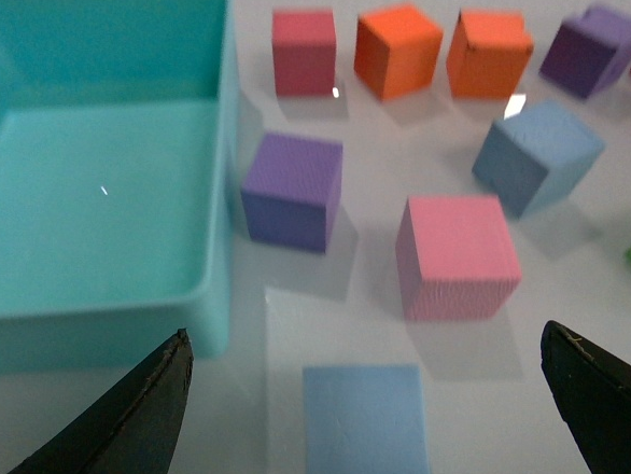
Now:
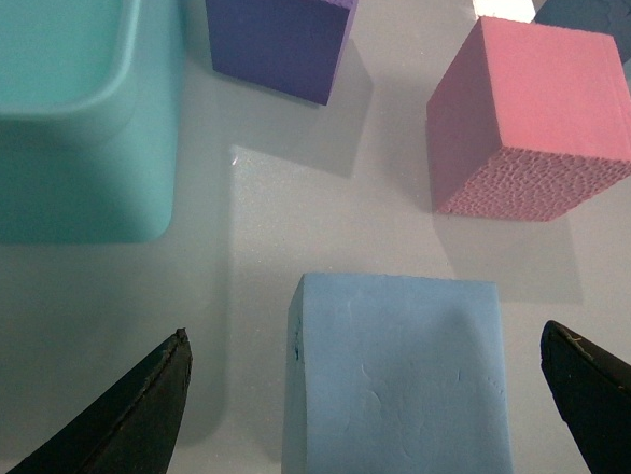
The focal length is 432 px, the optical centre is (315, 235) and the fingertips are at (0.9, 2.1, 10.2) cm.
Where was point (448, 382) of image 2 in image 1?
[389, 427]
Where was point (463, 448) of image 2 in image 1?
[398, 465]
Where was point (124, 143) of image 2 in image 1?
[205, 309]
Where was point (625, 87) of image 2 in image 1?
[505, 229]
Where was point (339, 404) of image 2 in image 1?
[324, 442]
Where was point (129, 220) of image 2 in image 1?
[204, 346]
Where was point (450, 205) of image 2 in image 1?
[413, 315]
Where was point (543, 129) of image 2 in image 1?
[449, 265]
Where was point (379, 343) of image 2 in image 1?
[347, 406]
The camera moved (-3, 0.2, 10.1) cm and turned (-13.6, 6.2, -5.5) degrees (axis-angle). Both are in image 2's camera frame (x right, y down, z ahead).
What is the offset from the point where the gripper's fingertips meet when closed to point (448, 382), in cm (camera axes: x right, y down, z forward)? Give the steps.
Same point in image 1: (389, 427)
Lens distortion: small
Corrected for the turn = (389, 427) rotated by (13.6, -6.2, 5.5) degrees = (325, 316)
Shift in x = 325 - 448 = -123 px
Pixels from centre = 325 - 315 = 10 px
Depth = (focal length * move right - pixels from centre * move ahead) / shift = (432 * (-3) - 10 * 10.1) / (-123) = (-1296 - 101) / (-123) = -1397 / (-123) = 11.4 cm
Right of the camera = (x - centre x) * depth / focal length = (448 - 315) * 11.4 / 432 = 3.5 cm
Down from the camera = (y - centre y) * depth / focal length = (382 - 235) * 11.4 / 432 = 3.9 cm
Offset = (right, down, depth) - fingertips = (3.5, 3.9, 11.4) - (0.9, 2.1, 10.2) = (2.6, 1.8, 1.2) cm
If I closed now, would that point be between the fingertips? no
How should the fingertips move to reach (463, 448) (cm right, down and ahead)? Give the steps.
Same point in image 1: (398, 465)
Lens distortion: small
Corrected for the turn = (398, 465) rotated by (13.6, -6.2, 5.5) degrees = (330, 348)
Shift in x = 330 - 463 = -133 px
Pixels from centre = 330 - 315 = 15 px
Depth = (focal length * move right - pixels from centre * move ahead) / shift = (432 * (-3) - 15 * 10.1) / (-133) = (-1296 - 151.5) / (-133) = -1447.5 / (-133) = 10.9 cm
Right of the camera = (x - centre x) * depth / focal length = (463 - 315) * 10.9 / 432 = 3.7 cm
Down from the camera = (y - centre y) * depth / focal length = (448 - 235) * 10.9 / 432 = 5.4 cm
Offset = (right, down, depth) - fingertips = (3.7, 5.4, 10.9) - (0.9, 2.1, 10.2) = (2.8, 3.3, 0.7) cm
If I closed now, would that point be between the fingertips? no
